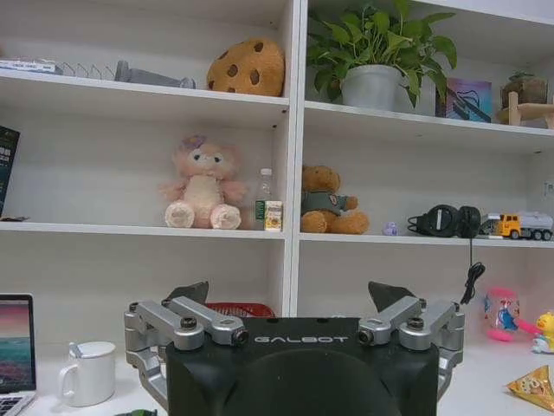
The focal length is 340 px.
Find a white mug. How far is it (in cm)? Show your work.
Position in the image: (91, 373)
Edge pixels: (59, 374), (115, 374)
Apparent span = 115 - 59 = 56 px
Physical span ≈ 10.5 cm
Depth = focal length × physical span / apparent span = 340 × 10.5 / 56 = 63.8 cm
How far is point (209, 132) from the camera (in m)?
1.068
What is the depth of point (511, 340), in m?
1.158
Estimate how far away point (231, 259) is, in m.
1.067
